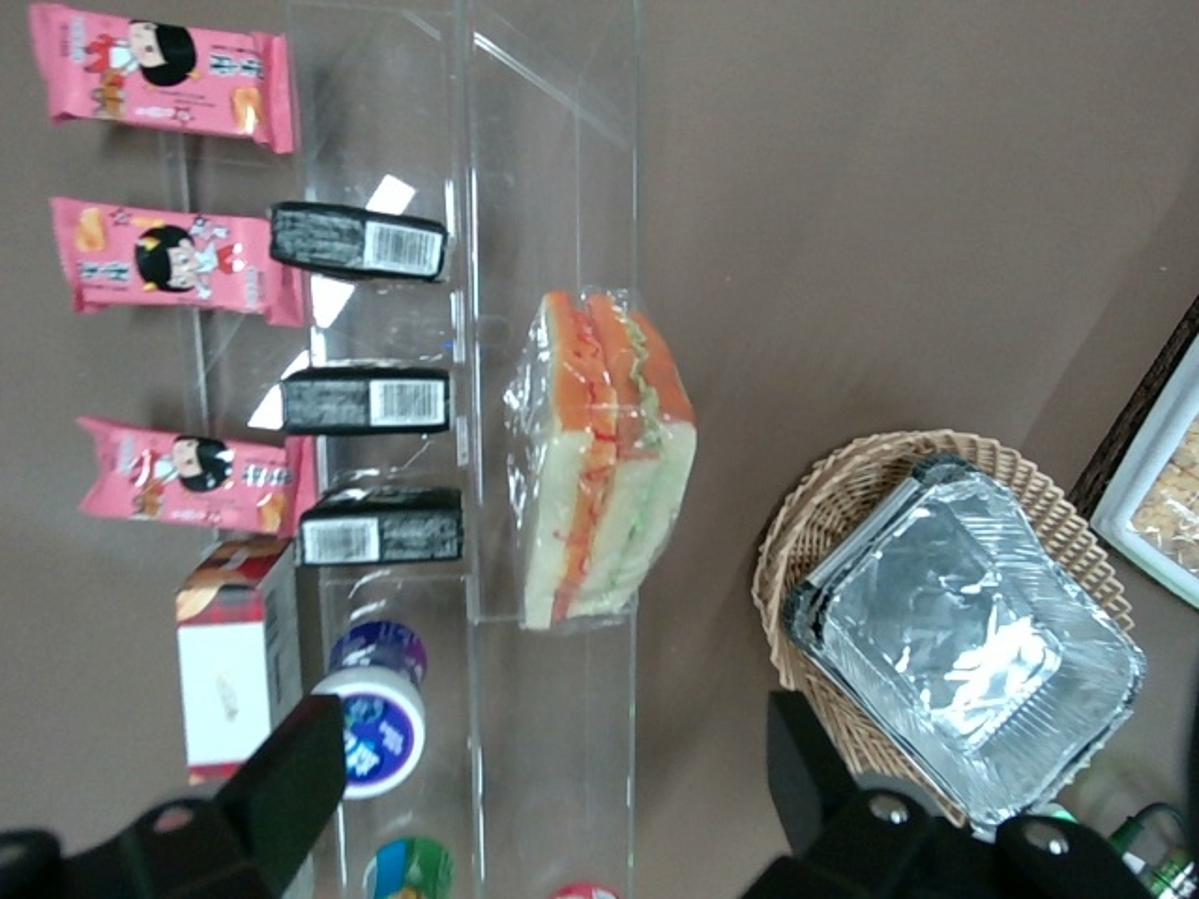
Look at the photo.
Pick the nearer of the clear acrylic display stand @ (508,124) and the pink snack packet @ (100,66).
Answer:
pink snack packet
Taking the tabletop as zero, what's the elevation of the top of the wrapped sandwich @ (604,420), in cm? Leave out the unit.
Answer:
25.2
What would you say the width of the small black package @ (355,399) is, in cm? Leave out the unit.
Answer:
3.1
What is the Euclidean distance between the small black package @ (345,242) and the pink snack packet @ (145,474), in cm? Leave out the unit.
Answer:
18.3
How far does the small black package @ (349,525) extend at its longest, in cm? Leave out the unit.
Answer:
7.2
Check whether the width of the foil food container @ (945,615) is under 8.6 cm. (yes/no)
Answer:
No.
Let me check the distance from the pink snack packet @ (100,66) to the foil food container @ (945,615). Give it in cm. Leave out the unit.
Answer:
58.5
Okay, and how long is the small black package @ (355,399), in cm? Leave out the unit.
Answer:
7.3
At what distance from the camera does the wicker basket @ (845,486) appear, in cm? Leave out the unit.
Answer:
48.7
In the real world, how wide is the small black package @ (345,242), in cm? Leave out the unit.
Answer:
2.9
